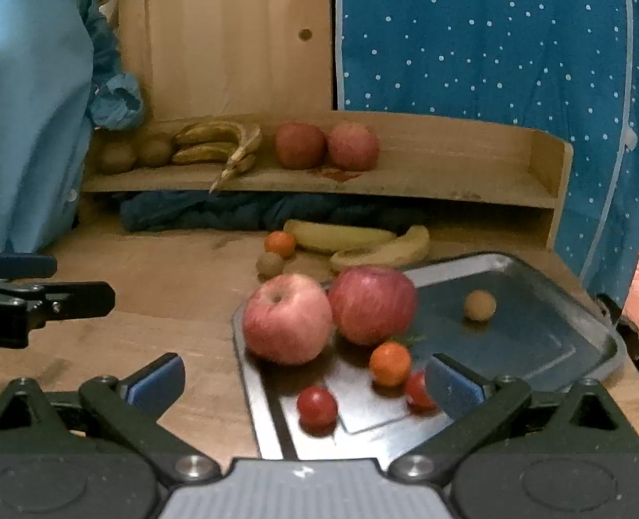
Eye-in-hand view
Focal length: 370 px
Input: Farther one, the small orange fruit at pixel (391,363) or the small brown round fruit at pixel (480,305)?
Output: The small brown round fruit
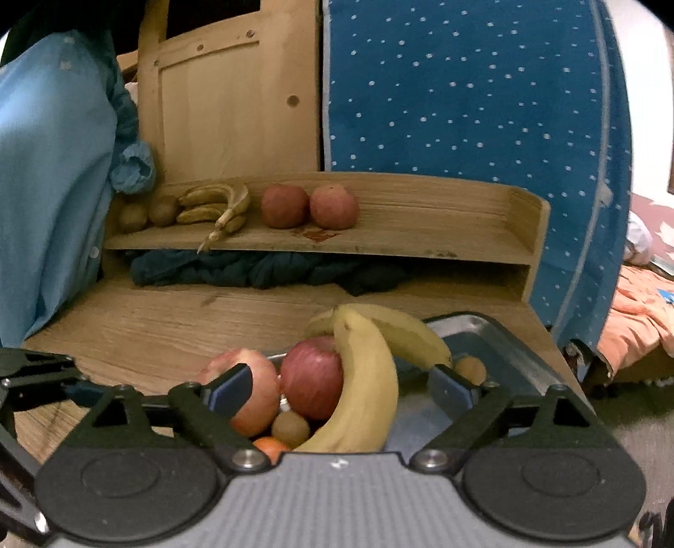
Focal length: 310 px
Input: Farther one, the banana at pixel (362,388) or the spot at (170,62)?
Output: The spot at (170,62)
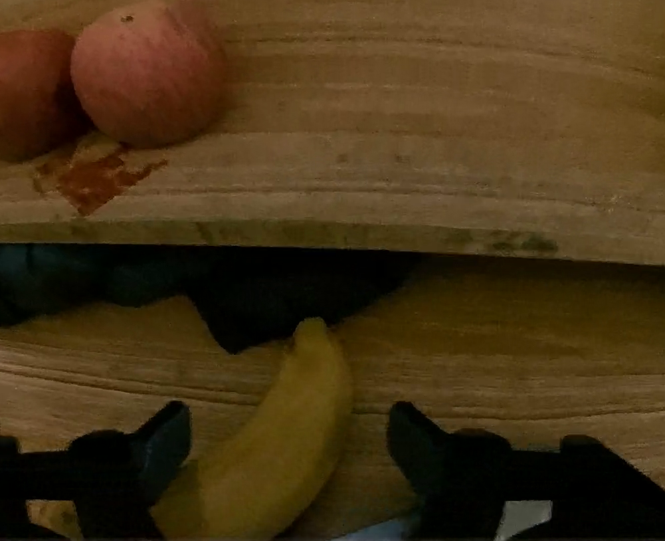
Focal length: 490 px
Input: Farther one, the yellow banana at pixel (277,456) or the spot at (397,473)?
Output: The spot at (397,473)
